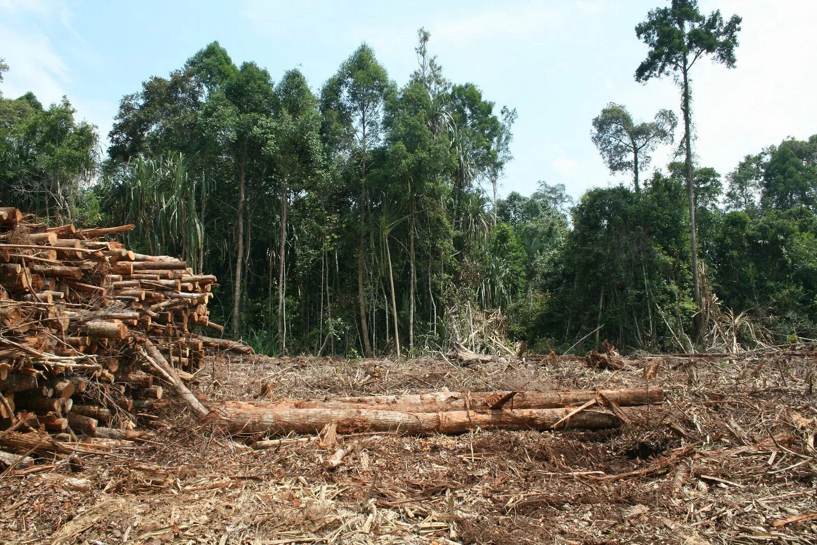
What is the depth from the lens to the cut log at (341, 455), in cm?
475.4
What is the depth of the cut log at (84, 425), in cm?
499.6
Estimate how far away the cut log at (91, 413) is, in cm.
517.2
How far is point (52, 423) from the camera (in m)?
4.750
